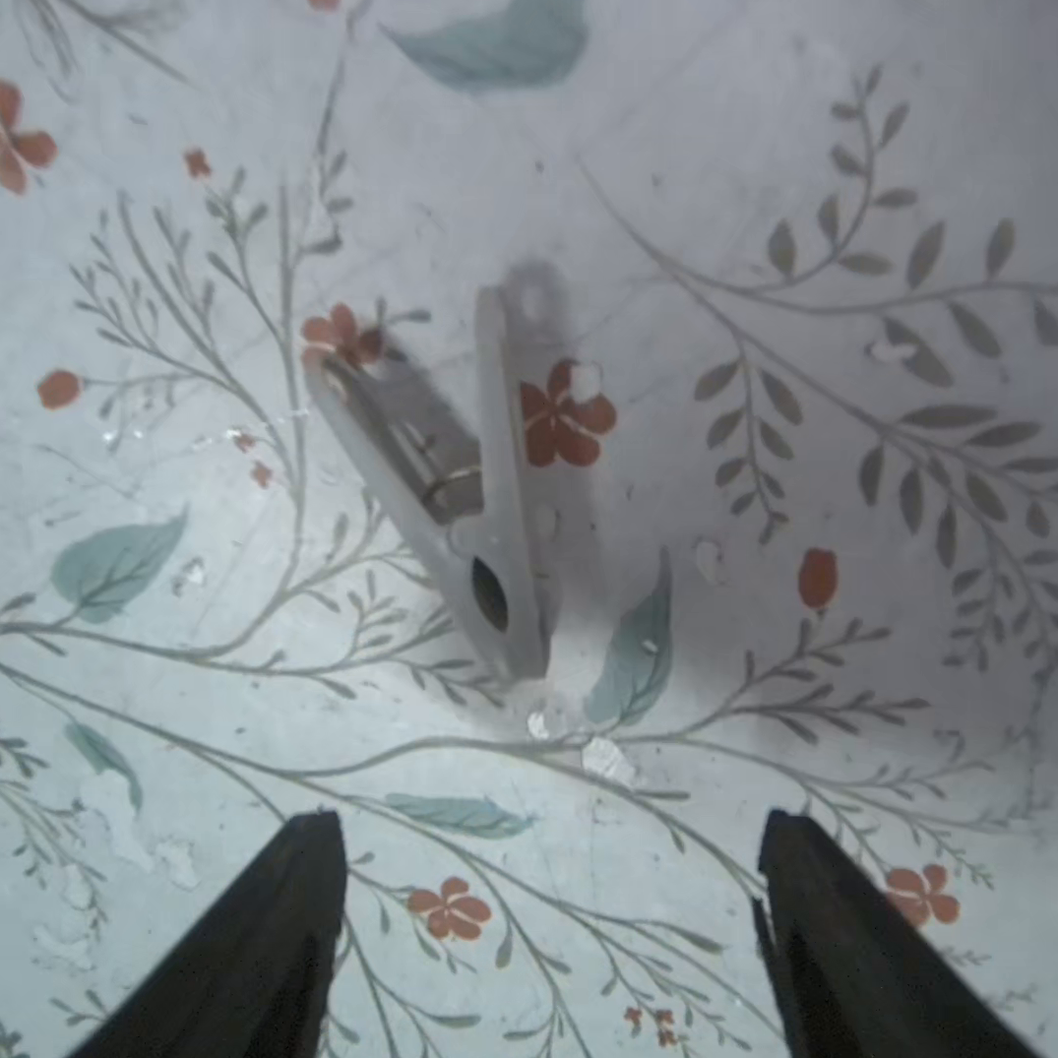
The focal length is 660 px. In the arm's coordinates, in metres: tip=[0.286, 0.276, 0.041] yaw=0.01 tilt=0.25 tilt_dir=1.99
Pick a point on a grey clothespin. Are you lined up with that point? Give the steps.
Grey clothespin: pixel (490, 485)
Spot straight below the gripper: (566, 750)
Gap right in the image ≈ -0.012 m
Gap up in the image ≈ 0.046 m
Image right, in the arm's axes = (cos(yaw), sin(yaw)) = (cos(0.01), sin(0.01)) = (1.000, 0.010)
Image up, in the arm's axes = (-sin(yaw), cos(yaw)) = (-0.010, 1.000)
Move = gap right × image right + gap up × image up = -0.012 × (1.000, 0.010) + 0.046 × (-0.010, 1.000) = (-0.012, 0.046) m
New position = tip + move = (0.286, 0.276) + (-0.012, 0.046) = (0.274, 0.322) m
Distance to move = √((-0.012)² + 0.046²) = 0.048 m
Lined up (within 0.02 m)? 0.048 ≥ 0.02, so no
